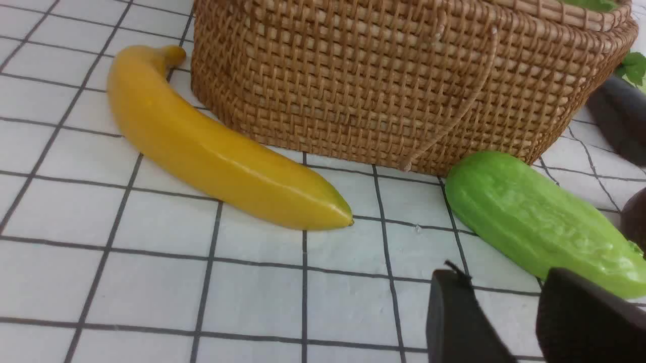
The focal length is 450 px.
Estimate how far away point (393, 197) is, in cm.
30.1
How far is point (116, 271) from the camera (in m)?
0.215
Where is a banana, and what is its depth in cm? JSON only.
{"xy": [225, 164], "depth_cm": 24.3}
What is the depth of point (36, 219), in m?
0.223
